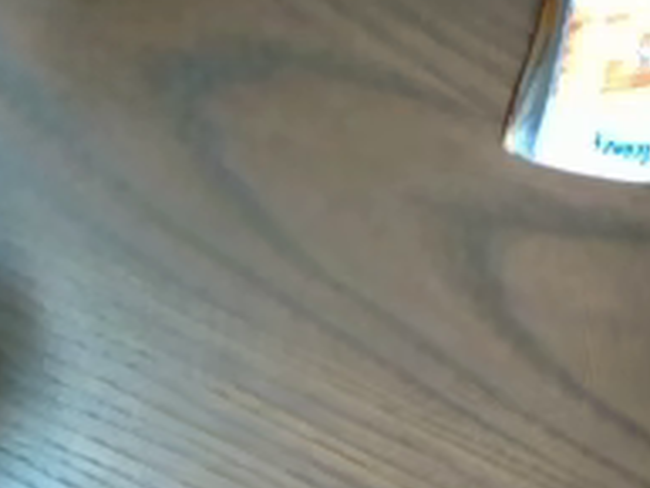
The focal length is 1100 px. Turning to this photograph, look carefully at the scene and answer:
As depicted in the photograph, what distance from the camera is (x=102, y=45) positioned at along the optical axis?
1.088ft

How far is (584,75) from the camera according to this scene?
13.74 inches

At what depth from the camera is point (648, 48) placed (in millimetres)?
353

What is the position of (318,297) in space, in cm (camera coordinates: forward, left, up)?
(36.9, 0.4, -1.7)

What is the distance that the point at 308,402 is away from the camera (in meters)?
0.37

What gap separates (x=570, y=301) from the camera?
39.8cm

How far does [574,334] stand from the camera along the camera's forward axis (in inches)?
15.77

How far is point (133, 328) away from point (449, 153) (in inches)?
4.72

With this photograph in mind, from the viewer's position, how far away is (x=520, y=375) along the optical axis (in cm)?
39.7

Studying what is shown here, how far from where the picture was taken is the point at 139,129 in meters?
0.34

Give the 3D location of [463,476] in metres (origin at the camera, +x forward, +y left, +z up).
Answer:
(0.396, -0.045, -0.079)

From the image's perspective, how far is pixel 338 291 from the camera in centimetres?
37.0

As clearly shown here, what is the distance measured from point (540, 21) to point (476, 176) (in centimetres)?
5.6

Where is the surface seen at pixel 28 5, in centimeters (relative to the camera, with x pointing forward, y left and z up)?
(32.2, 9.1, 7.3)

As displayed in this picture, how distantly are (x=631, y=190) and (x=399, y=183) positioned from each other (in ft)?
0.28
